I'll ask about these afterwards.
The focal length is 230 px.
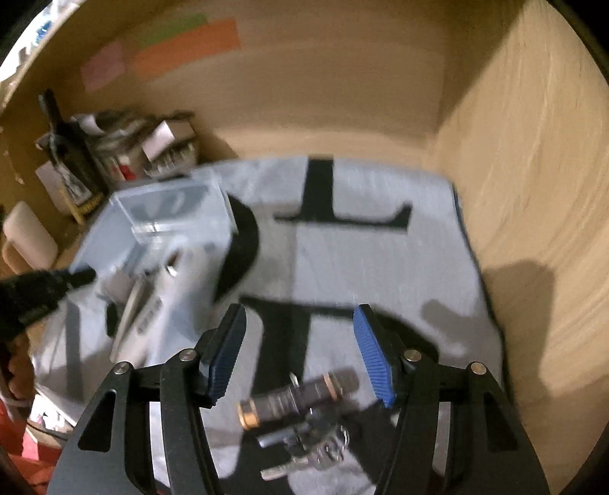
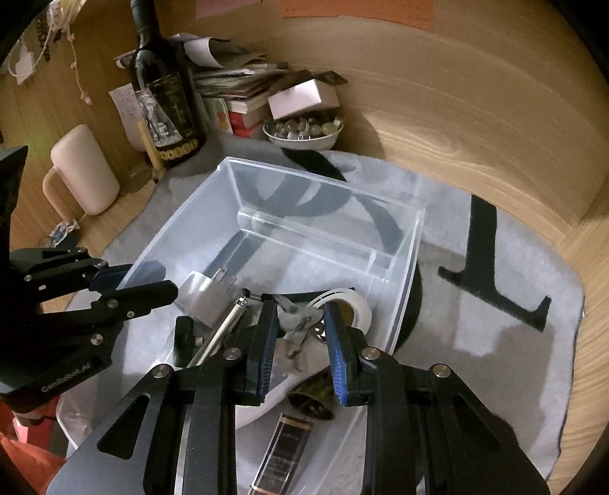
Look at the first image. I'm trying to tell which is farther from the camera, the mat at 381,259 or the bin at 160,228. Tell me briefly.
The bin, by depth.
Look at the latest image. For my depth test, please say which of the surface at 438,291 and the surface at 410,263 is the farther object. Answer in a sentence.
The surface at 438,291 sits farther back.
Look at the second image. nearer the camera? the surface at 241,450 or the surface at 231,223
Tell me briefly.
Looks like the surface at 241,450.
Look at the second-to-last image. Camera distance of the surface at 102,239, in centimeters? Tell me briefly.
20.8 centimeters, roughly.
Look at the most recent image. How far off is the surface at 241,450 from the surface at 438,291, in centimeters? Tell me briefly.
Approximately 20.8 centimeters.
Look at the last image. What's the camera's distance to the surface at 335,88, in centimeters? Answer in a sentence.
I'd say 26.9 centimeters.
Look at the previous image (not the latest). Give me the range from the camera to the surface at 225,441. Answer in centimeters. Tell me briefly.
Depth: 13.5 centimeters.
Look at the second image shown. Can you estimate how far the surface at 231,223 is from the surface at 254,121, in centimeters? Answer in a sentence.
I get 15.9 centimeters.
